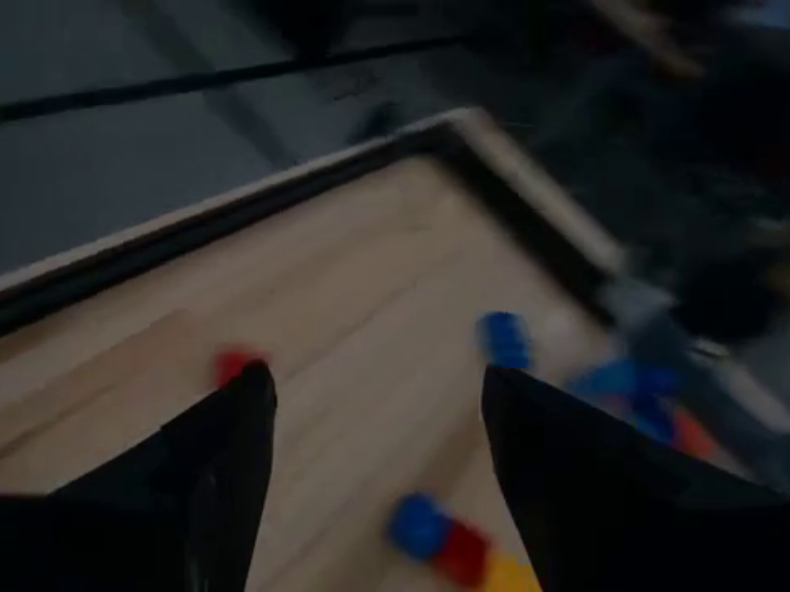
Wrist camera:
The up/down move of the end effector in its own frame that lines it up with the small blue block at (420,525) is 0.210 metres down.
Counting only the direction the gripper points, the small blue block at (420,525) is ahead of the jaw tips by 0.188 metres.
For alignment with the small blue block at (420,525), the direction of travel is right.
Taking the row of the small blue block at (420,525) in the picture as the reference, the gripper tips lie above it.
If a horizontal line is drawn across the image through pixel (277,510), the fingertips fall above it.
